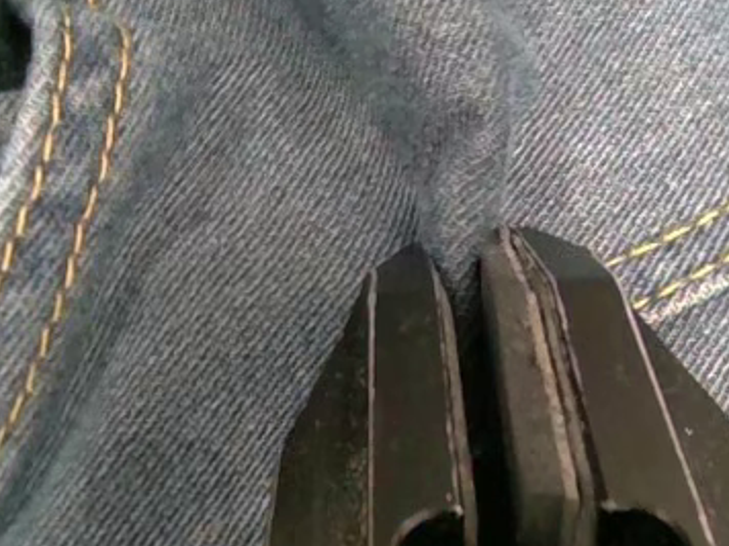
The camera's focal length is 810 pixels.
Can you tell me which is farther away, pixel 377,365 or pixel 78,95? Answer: pixel 78,95
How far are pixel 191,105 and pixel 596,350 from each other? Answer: 2.3in
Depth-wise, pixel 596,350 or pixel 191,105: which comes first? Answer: pixel 596,350
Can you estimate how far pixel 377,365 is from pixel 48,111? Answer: 1.9in
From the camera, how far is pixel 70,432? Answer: 3.5in
